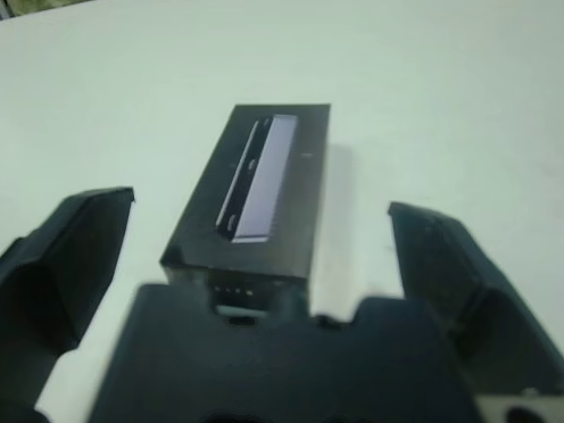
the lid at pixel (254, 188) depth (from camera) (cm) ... 14.6
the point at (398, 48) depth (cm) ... 29.4
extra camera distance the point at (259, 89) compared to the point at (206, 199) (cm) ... 12.1
